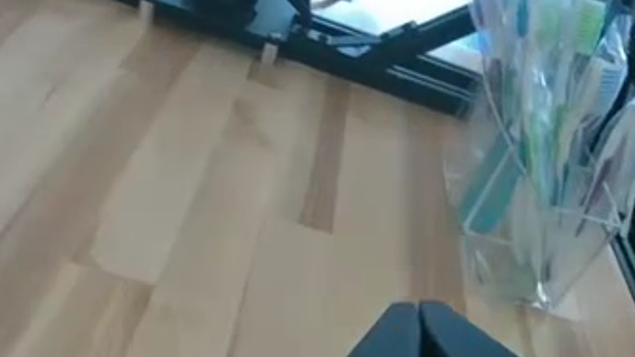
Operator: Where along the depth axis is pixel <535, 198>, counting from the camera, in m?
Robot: 0.357 metres
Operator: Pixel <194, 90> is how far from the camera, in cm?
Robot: 47.6 centimetres
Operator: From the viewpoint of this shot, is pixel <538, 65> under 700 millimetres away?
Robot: Yes
